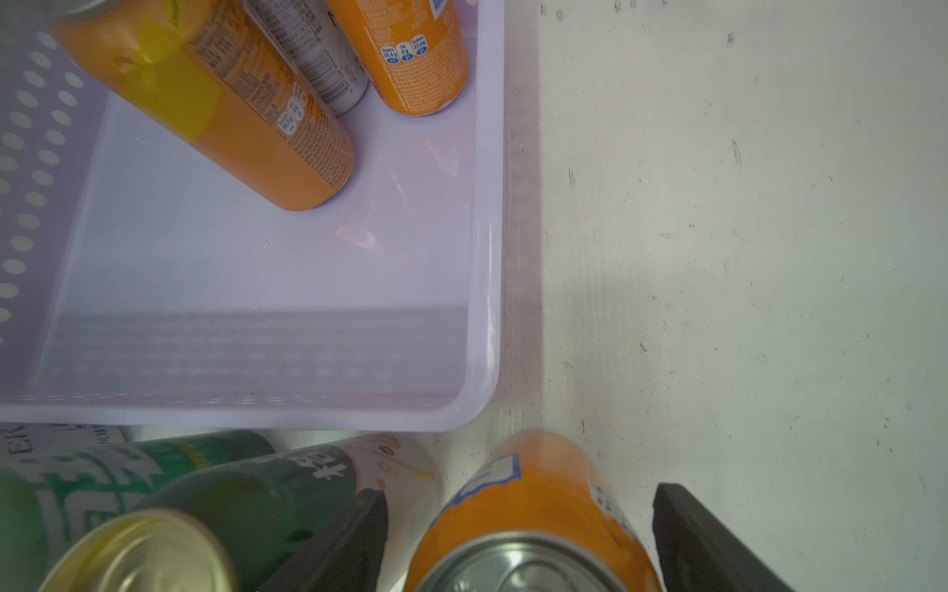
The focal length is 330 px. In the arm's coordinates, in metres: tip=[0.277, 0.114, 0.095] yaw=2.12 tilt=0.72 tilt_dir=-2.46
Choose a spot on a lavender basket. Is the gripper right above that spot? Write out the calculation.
Lavender basket: at (256, 256)
Where the gripper would land: (502, 498)
Offset right in the picture ≈ -0.173 m
Offset up in the picture ≈ 0.110 m
Picture right, in the arm's axes = (cos(yaw), sin(yaw)) = (cos(2.12), sin(2.12)) = (-0.522, 0.853)
Picture up, in the arm's axes = (-sin(yaw), cos(yaw)) = (-0.853, -0.522)
Move = offset right · picture right + offset up · picture up = -0.173 · (-0.522, 0.853) + 0.110 · (-0.853, -0.522) = (-0.004, -0.205) m
Target = tip + move = (0.277, 0.114) + (-0.004, -0.205) = (0.273, -0.091) m
Length of the move = √((-0.004)² + (-0.205)²) = 0.205 m
Lined up (within 0.02 m)? 0.205 ≥ 0.02, so no
